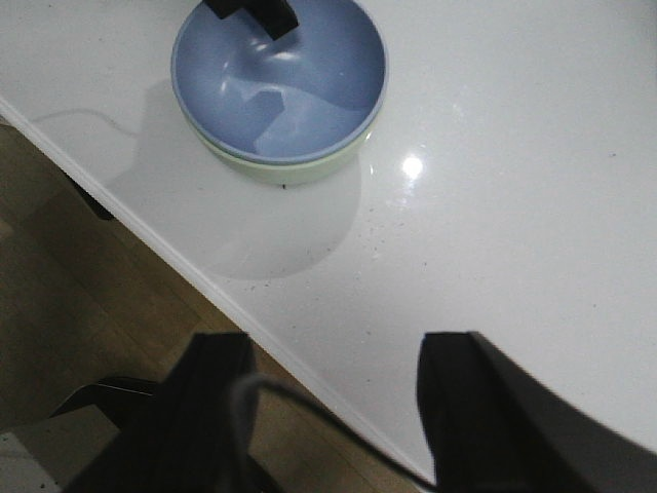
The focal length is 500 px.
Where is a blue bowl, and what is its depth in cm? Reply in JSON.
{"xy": [283, 102], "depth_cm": 37.2}
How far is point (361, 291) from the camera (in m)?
0.33
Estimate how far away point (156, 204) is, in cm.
35.4
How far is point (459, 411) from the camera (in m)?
0.09
